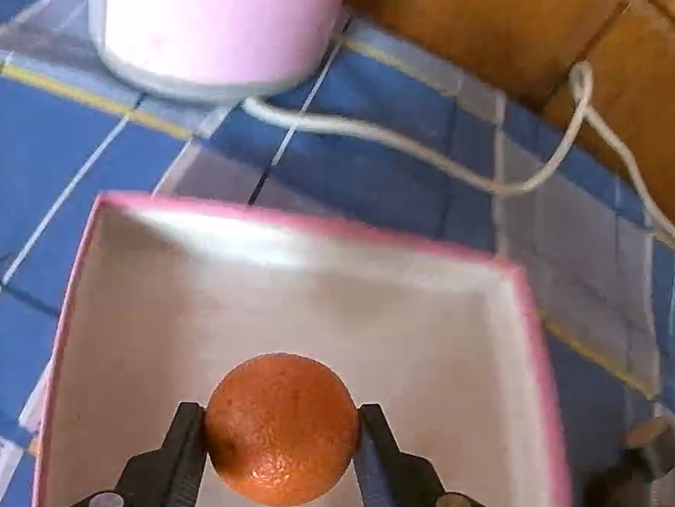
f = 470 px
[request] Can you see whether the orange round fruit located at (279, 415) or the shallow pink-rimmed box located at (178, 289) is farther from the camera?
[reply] the shallow pink-rimmed box
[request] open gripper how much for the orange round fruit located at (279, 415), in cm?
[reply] 3.5 cm
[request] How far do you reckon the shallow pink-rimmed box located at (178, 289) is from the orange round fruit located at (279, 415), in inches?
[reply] 3.5 in
